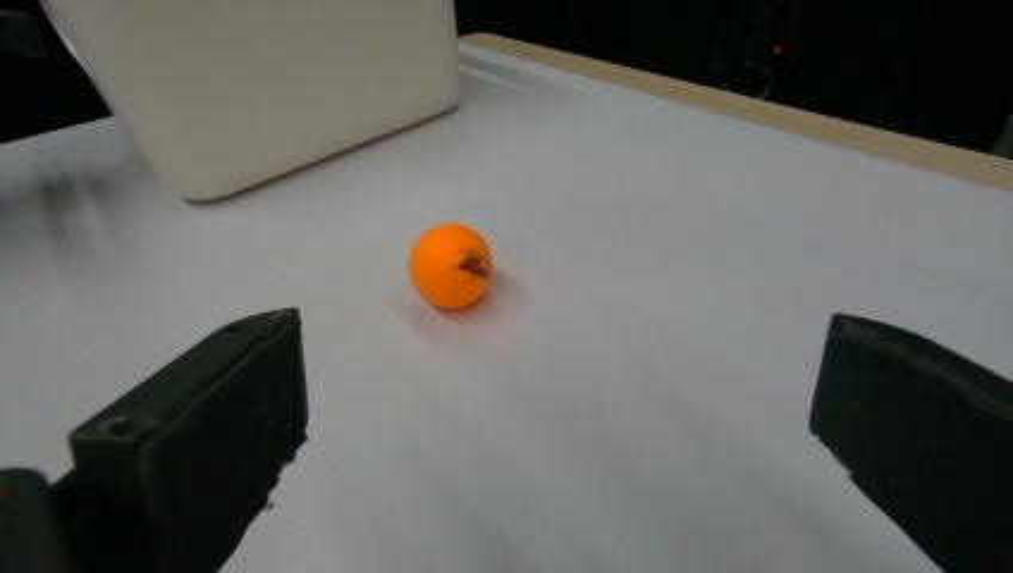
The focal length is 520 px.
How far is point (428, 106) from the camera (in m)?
0.425
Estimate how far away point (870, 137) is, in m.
0.348
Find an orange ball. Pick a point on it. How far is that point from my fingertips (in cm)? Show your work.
Where the fingertips would meet: at (546, 316), depth ~ 11.2 cm
Orange ball: at (452, 256), depth ~ 23.2 cm
Forward = object depth - fingertip depth = 23.2 - 11.2 = 12.0 cm
Right of the fingertips ~ -3.2 cm
Down from the fingertips ~ -2.0 cm
Straight-line distance = sqrt(forward**2 + right**2 + down**2) = sqrt(12.0**2 + (-3.2)**2 + (-2.0)**2) = 12.6 cm
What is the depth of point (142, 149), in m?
0.333
